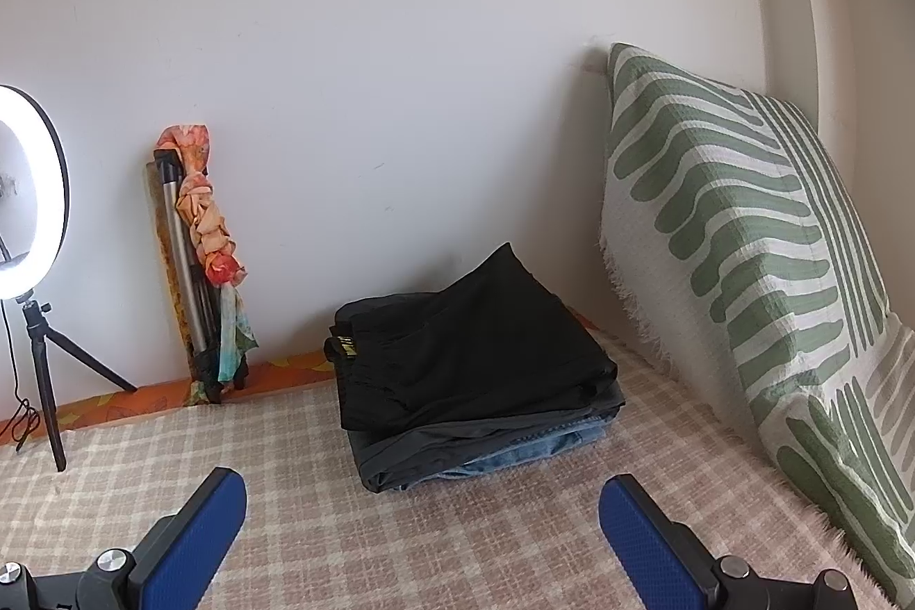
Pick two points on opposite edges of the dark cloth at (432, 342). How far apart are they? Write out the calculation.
Actual span ≈ 24.0 cm
Endpoints: (329, 357), (578, 322)
Apparent span = √((578 - 329)² + (357 - 322)²) = 251 px
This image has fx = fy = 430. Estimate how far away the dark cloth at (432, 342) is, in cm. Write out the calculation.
Depth = focal length × actual span / apparent span = 430 × 24.0 / 251 = 41.1 cm
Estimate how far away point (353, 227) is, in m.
0.523
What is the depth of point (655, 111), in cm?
43.0
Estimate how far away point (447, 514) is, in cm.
33.7
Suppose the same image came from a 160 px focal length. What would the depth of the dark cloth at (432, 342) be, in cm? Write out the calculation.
Depth = focal length × actual span / apparent span = 160 × 24.0 / 251 = 15.3 cm
